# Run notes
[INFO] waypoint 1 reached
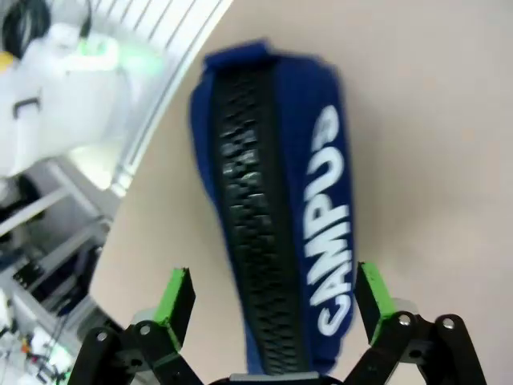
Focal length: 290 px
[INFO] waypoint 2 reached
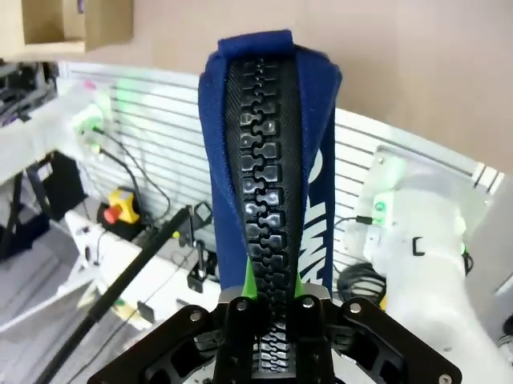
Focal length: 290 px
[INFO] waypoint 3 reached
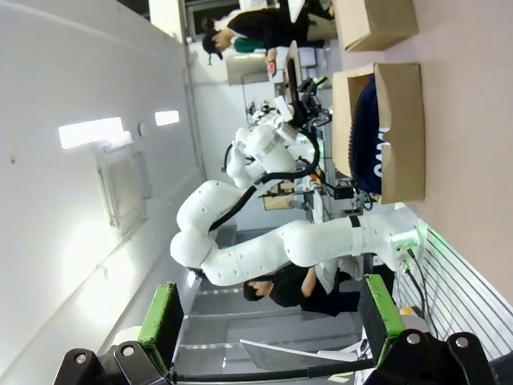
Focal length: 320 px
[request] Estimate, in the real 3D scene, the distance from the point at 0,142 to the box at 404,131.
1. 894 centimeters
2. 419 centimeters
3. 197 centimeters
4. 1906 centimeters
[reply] 3
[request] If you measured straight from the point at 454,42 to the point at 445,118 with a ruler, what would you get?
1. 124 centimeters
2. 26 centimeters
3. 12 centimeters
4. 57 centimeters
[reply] 3
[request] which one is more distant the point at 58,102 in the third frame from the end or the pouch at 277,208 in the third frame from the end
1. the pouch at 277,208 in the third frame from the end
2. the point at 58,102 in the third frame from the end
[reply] 2
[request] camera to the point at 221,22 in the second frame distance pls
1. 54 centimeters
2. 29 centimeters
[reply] 2
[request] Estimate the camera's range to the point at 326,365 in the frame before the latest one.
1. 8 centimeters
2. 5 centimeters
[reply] 1
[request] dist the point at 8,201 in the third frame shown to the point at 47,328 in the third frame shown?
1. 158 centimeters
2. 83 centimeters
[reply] 2
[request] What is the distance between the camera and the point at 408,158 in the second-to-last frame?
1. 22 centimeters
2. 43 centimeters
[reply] 2
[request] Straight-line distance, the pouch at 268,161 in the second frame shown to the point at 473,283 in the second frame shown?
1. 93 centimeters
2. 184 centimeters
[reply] 2
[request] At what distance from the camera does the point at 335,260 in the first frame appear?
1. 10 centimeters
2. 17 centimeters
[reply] 2
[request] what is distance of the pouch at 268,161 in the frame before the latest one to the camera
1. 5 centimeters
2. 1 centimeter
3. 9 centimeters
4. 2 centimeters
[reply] 3
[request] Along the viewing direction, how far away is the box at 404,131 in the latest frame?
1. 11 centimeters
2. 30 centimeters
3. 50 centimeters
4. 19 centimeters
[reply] 3
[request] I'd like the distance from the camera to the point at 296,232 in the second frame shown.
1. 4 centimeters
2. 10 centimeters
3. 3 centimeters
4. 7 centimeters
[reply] 2
